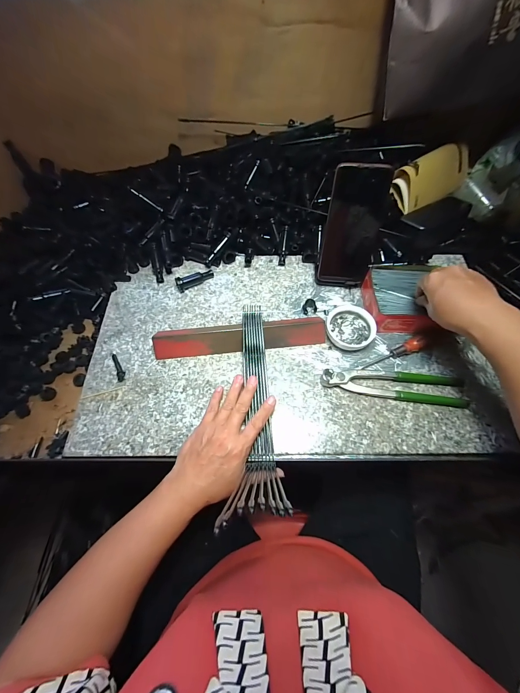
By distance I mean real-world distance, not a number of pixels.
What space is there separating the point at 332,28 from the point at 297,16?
0.057 metres

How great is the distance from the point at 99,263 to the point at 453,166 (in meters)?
0.685

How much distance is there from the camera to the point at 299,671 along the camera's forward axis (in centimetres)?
19.4

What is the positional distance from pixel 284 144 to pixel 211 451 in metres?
0.549

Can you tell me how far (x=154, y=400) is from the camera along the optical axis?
15.65 inches

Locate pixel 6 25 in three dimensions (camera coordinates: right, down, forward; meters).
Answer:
(-0.415, -0.525, 0.457)

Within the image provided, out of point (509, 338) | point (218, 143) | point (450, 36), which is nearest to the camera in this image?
point (509, 338)

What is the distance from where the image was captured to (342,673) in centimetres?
18.8

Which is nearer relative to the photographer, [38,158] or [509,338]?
[509,338]

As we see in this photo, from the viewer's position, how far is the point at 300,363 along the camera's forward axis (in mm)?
423

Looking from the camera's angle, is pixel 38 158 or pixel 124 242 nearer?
pixel 124 242

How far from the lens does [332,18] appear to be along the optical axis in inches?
16.85

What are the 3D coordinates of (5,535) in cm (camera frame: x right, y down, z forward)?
(-87.6, 65.0, 96.2)

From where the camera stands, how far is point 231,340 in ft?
1.417

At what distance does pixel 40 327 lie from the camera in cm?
46.2

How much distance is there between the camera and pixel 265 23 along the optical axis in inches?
17.26

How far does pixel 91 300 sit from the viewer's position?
0.481m

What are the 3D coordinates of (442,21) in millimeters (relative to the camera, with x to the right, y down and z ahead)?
(243, -434, 372)

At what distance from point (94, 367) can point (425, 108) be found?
2.136 ft

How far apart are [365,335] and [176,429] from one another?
31.1 centimetres

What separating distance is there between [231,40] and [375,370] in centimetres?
57.7

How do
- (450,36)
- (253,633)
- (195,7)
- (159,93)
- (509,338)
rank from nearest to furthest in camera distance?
(253,633), (509,338), (450,36), (195,7), (159,93)

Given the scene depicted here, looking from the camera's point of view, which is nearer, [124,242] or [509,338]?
[509,338]
